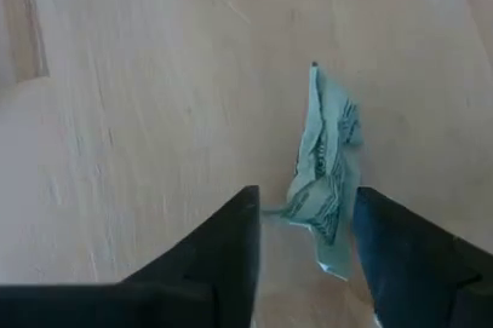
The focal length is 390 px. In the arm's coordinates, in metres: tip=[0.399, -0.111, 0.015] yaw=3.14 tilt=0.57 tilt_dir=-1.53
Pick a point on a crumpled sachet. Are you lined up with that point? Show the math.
Crumpled sachet: pixel (315, 216)
Spot straight below the gripper: (309, 203)
Error right in the picture ≈ 0.001 m
Error up in the picture ≈ -0.004 m
Picture right, in the arm's axes = (cos(yaw), sin(yaw)) = (cos(3.14), sin(3.14)) = (-1.000, 0.002)
Picture up, in the arm's axes = (-sin(yaw), cos(yaw)) = (-0.002, -1.000)
Move = error right · picture right + error up · picture up = 0.001 · (-1.000, 0.002) + (-0.004) · (-0.002, -1.000) = (-0.001, 0.004) m
New position = tip + move = (0.399, -0.111) + (-0.001, 0.004) = (0.398, -0.107) m
Distance to move = √((-0.001)² + 0.004²) = 0.004 m
Lined up (within 0.02 m)? 0.004 < 0.02, so yes
